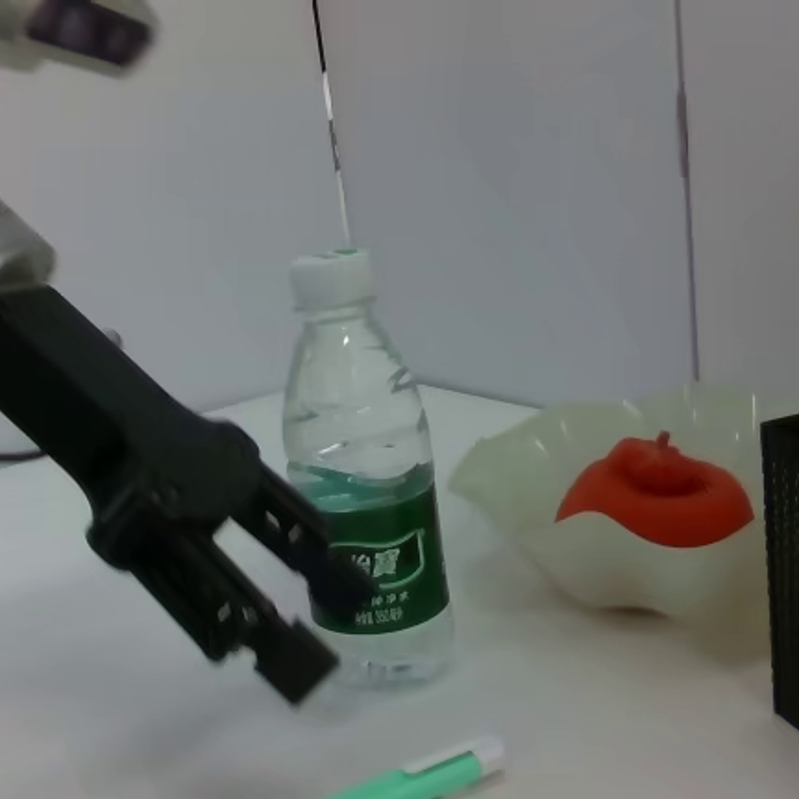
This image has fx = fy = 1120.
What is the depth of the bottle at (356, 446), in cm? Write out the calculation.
Actual span: about 17.5 cm
Endpoints: (332, 254), (388, 685)
Apparent span = sqrt((388 - 332)^2 + (685 - 254)^2) = 435 px
Distance from the camera = focal length * actual span / apparent span = 1120 * 17.5 / 435 = 45.1 cm
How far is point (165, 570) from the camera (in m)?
0.343
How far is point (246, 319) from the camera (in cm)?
97.5
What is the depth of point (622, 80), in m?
0.669
